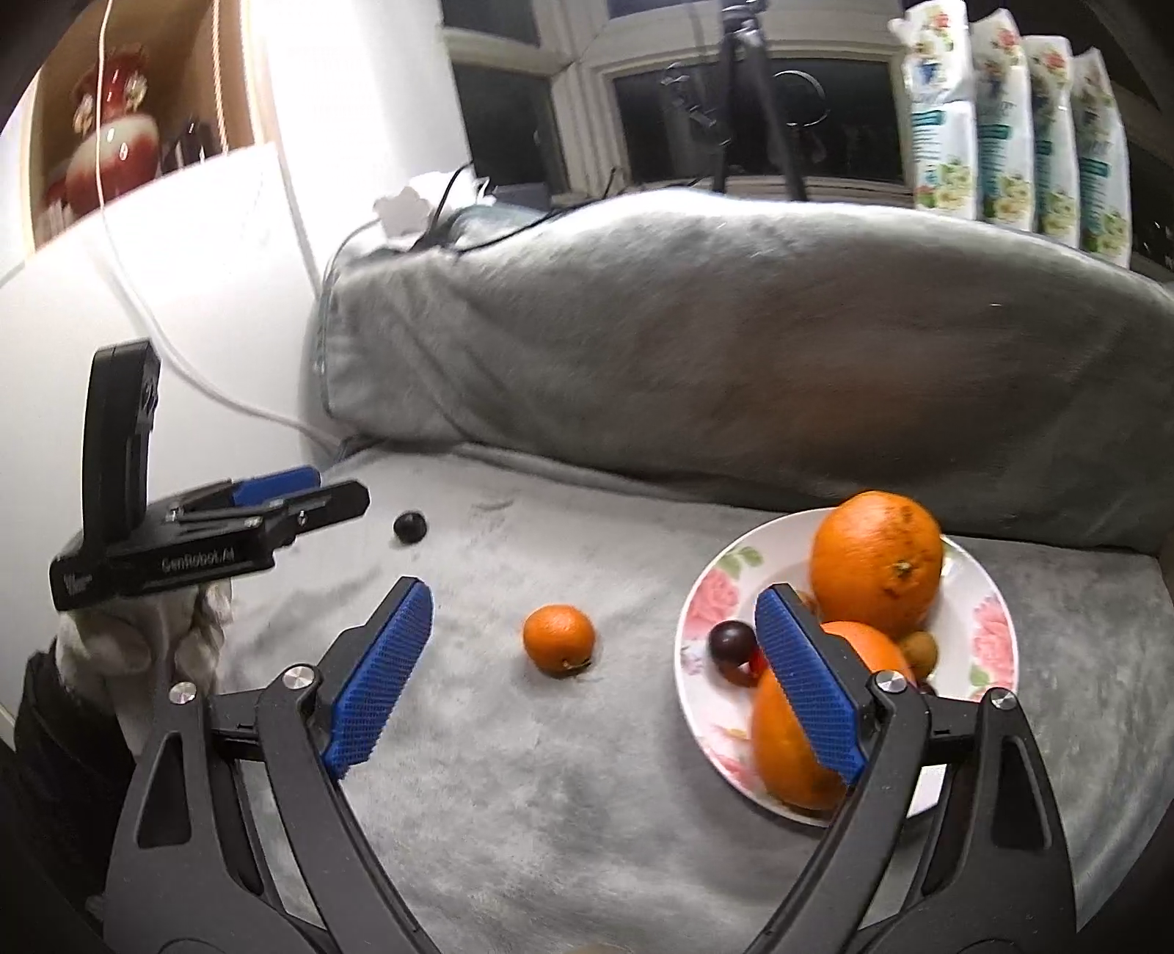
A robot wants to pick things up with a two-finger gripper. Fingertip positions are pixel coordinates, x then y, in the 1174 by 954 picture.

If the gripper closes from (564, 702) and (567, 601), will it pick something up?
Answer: Yes

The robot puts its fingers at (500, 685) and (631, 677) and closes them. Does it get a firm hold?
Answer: No

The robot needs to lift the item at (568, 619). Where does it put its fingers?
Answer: [[513, 667], [613, 627]]

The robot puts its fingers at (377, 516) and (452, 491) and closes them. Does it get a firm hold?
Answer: No

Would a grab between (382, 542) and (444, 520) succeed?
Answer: Yes

